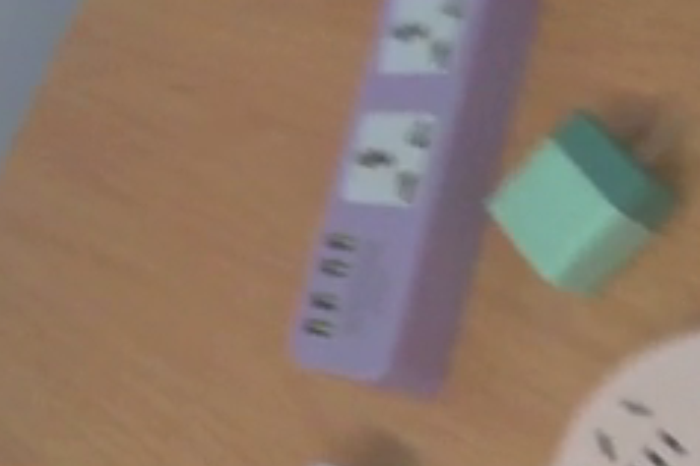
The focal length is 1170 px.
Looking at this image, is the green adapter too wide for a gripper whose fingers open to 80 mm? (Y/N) N
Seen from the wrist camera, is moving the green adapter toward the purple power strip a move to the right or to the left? left
